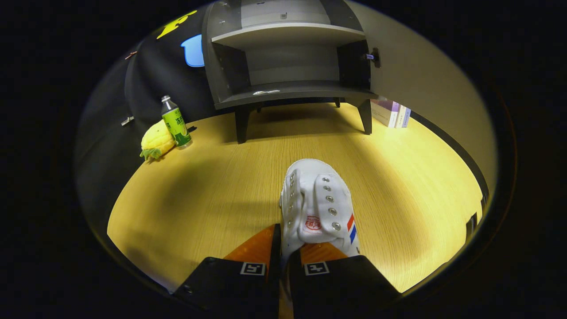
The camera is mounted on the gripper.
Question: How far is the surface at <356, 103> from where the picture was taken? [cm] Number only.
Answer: 28.7

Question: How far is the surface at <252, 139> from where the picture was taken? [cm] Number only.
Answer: 36.8

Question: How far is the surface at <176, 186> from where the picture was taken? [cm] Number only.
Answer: 25.1

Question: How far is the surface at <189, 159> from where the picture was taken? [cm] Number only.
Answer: 33.1

